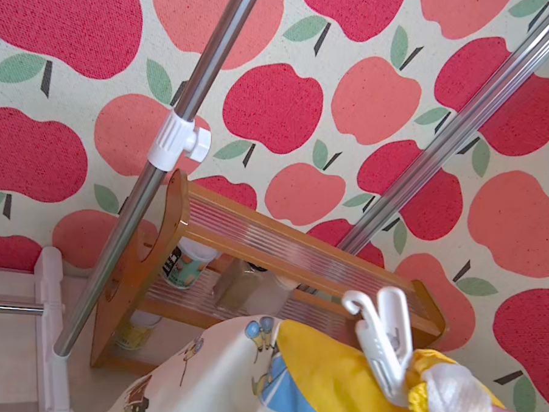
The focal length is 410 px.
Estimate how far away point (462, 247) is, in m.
0.76
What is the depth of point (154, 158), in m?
0.37
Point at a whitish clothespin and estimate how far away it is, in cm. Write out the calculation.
Pixel: (382, 331)
Endpoints: (364, 353), (411, 333)
Apparent size = sqrt((411 - 364)^2 + (353 - 333)^2) = 51 px
True size ≈ 2.6 cm
Distance from the camera = focal length * true size / apparent size = 410 * 2.6 / 51 = 20.9 cm
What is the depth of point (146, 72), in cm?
54.1
